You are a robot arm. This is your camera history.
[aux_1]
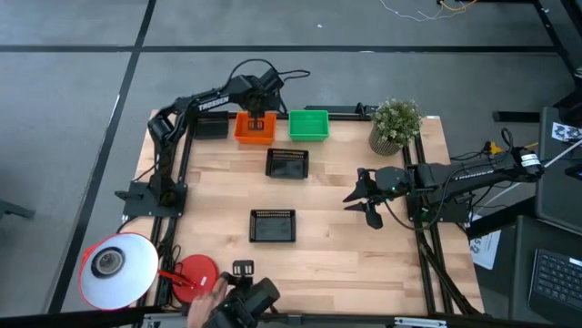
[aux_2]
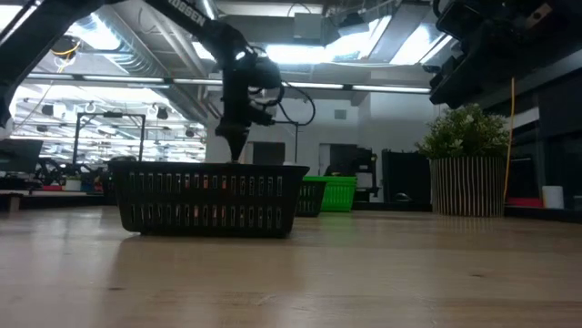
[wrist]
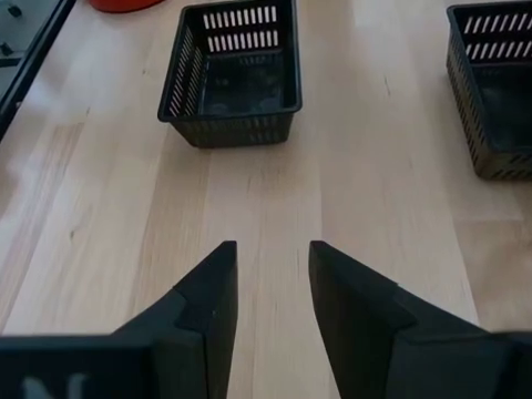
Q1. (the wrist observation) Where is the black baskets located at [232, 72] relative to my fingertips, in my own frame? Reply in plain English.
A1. 2.7 centimeters left, 4.9 centimeters up and 29.0 centimeters forward, relative to the hand.

